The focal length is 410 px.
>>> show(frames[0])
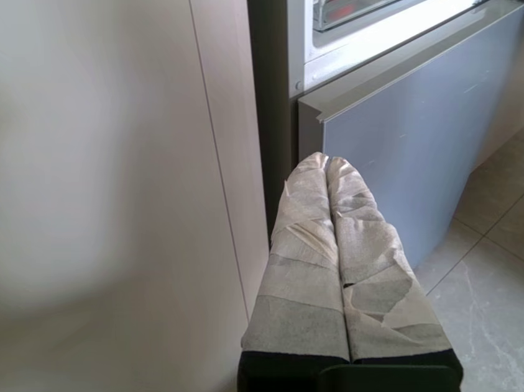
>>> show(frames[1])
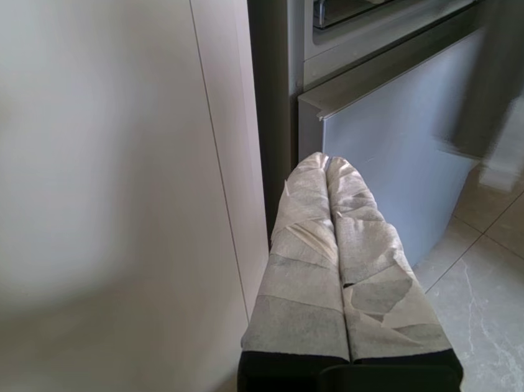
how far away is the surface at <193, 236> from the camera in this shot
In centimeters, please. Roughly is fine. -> 56
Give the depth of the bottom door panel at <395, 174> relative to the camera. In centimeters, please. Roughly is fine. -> 71
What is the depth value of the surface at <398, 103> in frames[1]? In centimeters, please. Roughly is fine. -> 58
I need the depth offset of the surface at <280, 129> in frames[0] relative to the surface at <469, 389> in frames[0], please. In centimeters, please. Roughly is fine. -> -43
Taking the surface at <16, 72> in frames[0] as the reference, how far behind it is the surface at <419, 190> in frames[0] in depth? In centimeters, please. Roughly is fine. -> 53
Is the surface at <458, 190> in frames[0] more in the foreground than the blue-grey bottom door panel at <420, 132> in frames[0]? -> no
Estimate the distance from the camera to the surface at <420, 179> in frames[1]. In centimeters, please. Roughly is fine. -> 82
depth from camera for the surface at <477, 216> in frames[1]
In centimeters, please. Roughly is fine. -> 136
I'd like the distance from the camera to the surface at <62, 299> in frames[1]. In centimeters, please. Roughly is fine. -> 46
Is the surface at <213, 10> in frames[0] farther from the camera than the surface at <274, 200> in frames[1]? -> no
